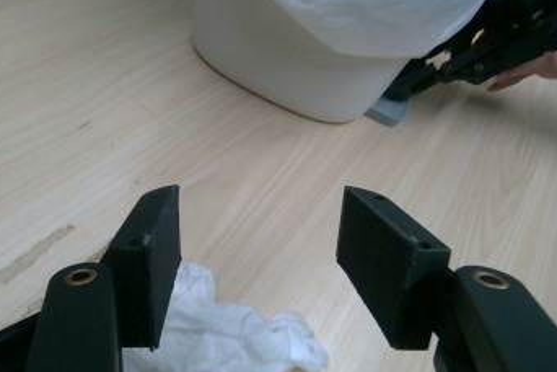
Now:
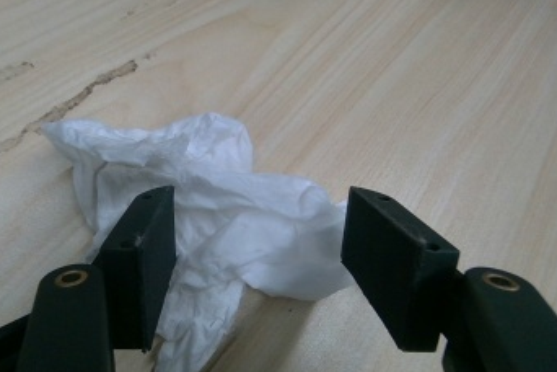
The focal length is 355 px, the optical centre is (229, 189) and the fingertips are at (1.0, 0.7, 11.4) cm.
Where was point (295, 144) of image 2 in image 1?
[244, 277]
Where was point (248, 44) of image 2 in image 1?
[215, 201]
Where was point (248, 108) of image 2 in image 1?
[213, 252]
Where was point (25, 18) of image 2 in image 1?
[68, 192]
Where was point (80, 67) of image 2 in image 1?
[104, 226]
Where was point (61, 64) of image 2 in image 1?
[92, 225]
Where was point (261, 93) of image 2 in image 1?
[223, 240]
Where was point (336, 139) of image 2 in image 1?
[272, 271]
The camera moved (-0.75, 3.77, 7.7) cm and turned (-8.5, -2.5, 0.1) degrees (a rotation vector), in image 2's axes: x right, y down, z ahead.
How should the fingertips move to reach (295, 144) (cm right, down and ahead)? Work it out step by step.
Same point in image 1: (244, 277)
Lens distortion: small
Corrected for the turn = (244, 277) rotated by (8.5, 2.5, -0.1) degrees = (259, 223)
Disparity in y = 223 − 144 = 79 px
Pixels from centre = 223 − 189 = 34 px
Depth = (focal length × move down − pixels from centre × move ahead) ÷ disparity = (355 × 3.77 − 34 × 7.7) ÷ 79 = (1338.35 − 261.8) ÷ 79 = 1076.55 ÷ 79 = 13.6 cm
Right of the camera = (x − centre x) × depth ÷ focal length = (295 − 229) × 13.6 ÷ 355 = 2.5 cm
Down from the camera = (y − centre y) × depth ÷ focal length = (144 − 189) × 13.6 ÷ 355 = -1.7 cm
From the fingertips = (right, down, depth) − fingertips = (2.5, -1.7, 13.6) − (1.0, 0.7, 11.4) = (1.5, -2.4, 2.2) cm
If I closed now, would that point be between the fingertips? no
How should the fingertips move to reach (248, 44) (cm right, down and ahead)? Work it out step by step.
Same point in image 1: (215, 201)
Lens distortion: small
Corrected for the turn = (215, 201) rotated by (8.5, 2.5, -0.1) degrees = (230, 148)
Disparity in y = 148 − 44 = 104 px
Pixels from centre = 148 − 189 = -41 px
Depth = (focal length × move down − pixels from centre × move ahead) ÷ disparity = (355 × 3.77 − (-41) × 7.7) ÷ 104 = (1338.35 − (-315.7)) ÷ 104 = 1654.05 ÷ 104 = 15.9 cm
Right of the camera = (x − centre x) × depth ÷ focal length = (248 − 229) × 15.9 ÷ 355 = 0.9 cm
Down from the camera = (y − centre y) × depth ÷ focal length = (44 − 189) × 15.9 ÷ 355 = -6.5 cm
From the fingertips = (right, down, depth) − fingertips = (0.9, -6.5, 15.9) − (1.0, 0.7, 11.4) = (-0.1, -7.2, 4.5) cm
If I closed now, would that point be between the fingertips? no
